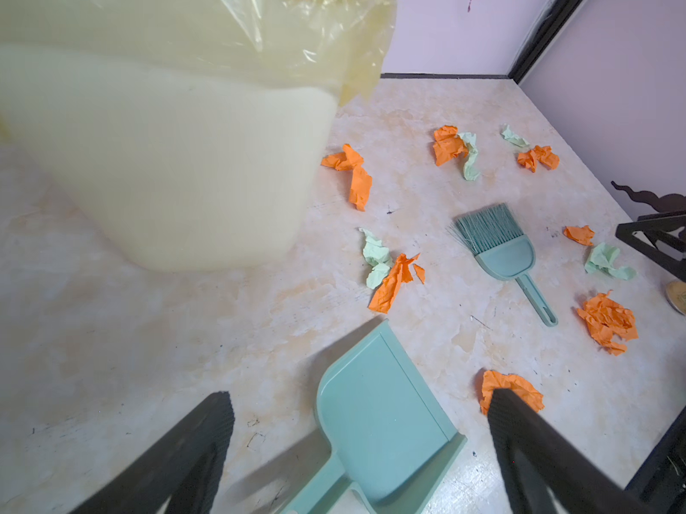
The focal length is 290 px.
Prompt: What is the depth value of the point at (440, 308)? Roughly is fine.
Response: about 381 mm

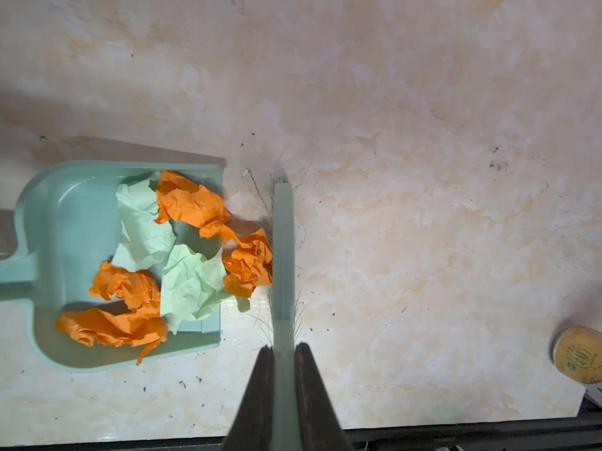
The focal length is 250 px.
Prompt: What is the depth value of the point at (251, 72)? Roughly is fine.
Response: about 197 mm

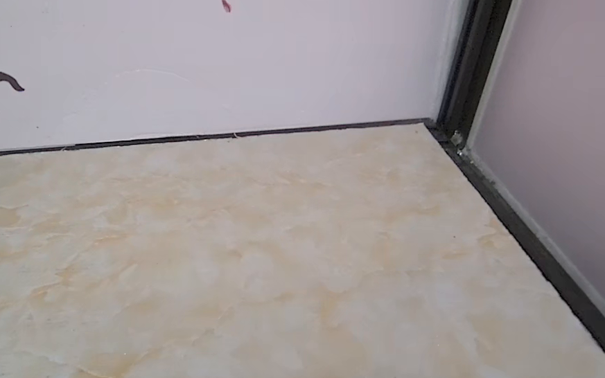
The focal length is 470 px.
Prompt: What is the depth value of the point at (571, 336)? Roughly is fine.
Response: about 324 mm

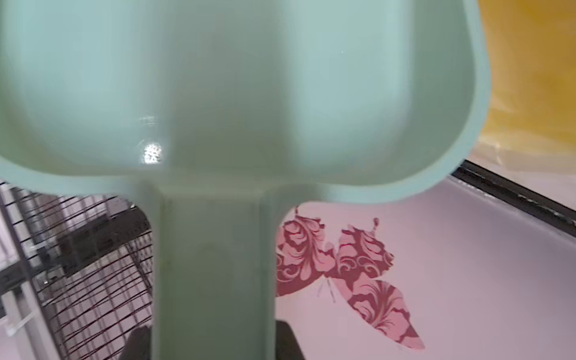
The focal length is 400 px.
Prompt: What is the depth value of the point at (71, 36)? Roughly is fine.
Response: about 113 mm

